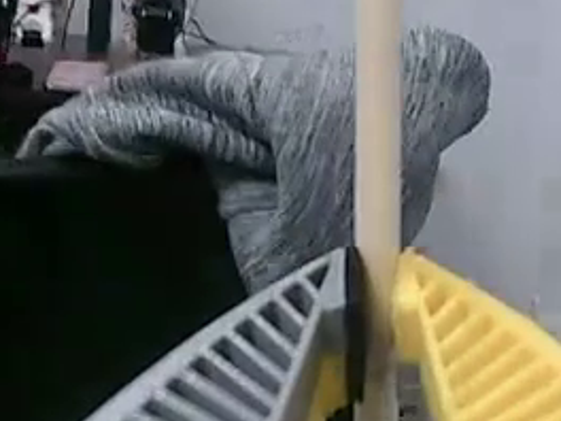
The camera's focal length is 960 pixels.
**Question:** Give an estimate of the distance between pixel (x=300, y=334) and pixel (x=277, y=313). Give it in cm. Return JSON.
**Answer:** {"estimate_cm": 0.6}

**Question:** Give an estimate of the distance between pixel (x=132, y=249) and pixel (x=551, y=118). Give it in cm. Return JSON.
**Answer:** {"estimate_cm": 98.5}

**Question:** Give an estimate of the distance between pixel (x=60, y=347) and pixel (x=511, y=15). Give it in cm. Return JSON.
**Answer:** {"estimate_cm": 111.4}

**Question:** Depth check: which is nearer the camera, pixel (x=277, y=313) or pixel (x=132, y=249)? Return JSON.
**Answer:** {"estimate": "pixel (x=277, y=313)"}

